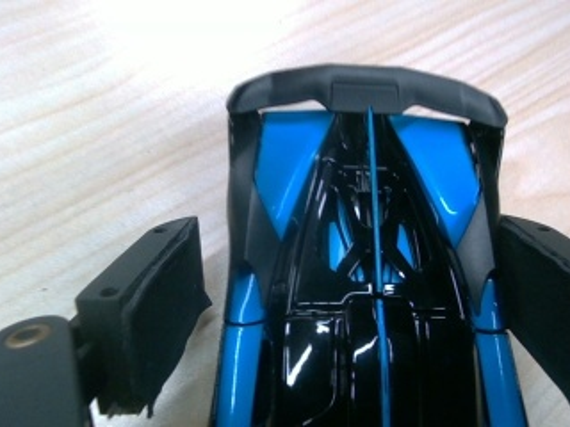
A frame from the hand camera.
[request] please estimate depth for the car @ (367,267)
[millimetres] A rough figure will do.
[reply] I'd say 74 mm.
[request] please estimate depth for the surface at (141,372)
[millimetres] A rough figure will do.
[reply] I'd say 66 mm.
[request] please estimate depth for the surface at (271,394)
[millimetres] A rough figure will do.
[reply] I'd say 69 mm.
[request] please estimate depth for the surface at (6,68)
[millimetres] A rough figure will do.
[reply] I'd say 141 mm.
